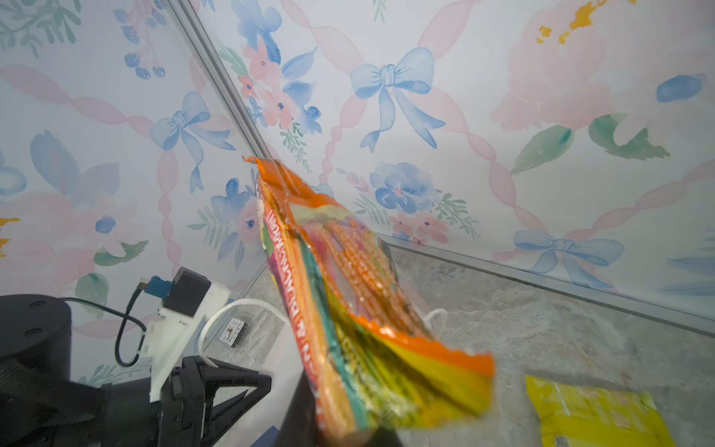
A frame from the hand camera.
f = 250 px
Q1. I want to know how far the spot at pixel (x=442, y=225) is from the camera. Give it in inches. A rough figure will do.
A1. around 22 in

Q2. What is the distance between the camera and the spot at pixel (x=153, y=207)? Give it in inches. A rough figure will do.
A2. around 21 in

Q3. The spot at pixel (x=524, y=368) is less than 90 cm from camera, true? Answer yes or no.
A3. yes

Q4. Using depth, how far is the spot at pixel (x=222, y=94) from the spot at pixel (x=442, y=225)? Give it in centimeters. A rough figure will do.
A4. around 59 cm

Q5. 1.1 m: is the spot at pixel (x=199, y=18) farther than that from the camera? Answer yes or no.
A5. no

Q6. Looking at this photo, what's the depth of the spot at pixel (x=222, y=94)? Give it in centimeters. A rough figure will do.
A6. around 60 cm

